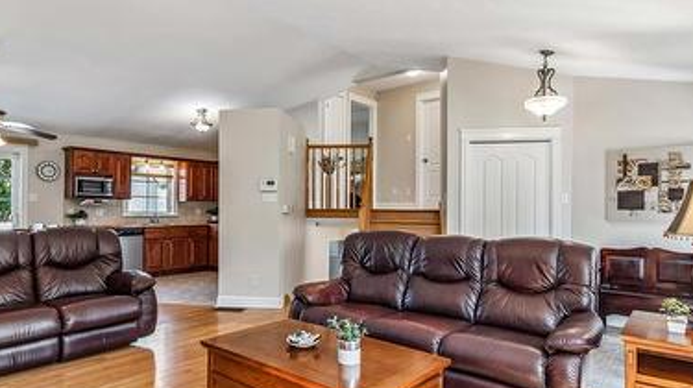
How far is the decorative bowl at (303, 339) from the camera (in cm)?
254.3
